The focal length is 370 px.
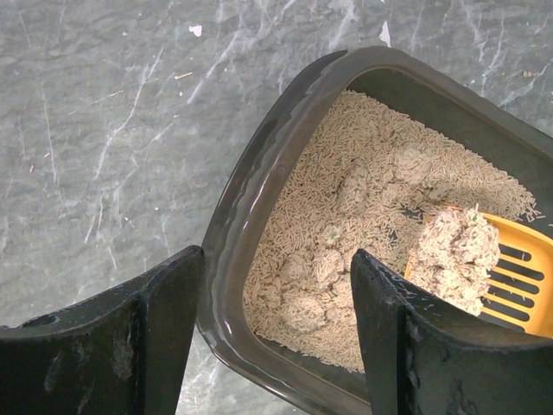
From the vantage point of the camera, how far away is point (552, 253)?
251 millimetres

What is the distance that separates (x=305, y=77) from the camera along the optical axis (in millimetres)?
259

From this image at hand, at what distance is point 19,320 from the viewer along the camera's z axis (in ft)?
1.027

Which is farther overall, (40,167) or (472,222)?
(40,167)

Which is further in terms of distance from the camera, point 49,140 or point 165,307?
point 49,140

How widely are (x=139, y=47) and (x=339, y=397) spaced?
326 mm

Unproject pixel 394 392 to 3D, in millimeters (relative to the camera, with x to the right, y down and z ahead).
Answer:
(28, 44, 86)

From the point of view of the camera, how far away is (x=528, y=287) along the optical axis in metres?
0.258

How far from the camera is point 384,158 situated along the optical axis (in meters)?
0.319

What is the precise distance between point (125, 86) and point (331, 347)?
0.290 m

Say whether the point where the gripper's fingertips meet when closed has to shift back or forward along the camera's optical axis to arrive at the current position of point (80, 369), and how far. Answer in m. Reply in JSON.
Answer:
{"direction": "back", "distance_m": 0.086}

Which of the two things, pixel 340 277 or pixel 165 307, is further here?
pixel 340 277

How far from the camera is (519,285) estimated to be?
0.854ft

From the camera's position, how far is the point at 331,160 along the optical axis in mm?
308

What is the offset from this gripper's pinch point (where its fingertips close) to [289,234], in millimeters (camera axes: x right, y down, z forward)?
(11, 3, 150)

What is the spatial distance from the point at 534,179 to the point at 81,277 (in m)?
0.401

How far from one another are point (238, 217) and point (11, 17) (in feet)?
0.973

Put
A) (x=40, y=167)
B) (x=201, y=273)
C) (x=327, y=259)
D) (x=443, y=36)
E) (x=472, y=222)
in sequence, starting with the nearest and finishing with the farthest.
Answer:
(x=201, y=273)
(x=472, y=222)
(x=327, y=259)
(x=40, y=167)
(x=443, y=36)

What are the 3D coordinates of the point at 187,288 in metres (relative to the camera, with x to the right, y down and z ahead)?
(-0.030, 0.027, 0.125)

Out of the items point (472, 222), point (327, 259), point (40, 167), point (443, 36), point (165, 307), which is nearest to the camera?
point (165, 307)

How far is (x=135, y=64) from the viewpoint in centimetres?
33.7

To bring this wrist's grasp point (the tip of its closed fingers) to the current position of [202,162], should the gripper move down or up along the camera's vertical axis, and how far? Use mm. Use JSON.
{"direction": "up", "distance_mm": 58}

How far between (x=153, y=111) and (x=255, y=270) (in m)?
0.167

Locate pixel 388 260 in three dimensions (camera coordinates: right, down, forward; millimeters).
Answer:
(98, 47, 323)

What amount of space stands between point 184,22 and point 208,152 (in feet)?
0.402

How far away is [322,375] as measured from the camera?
0.989 ft

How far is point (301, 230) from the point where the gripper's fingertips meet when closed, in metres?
0.153
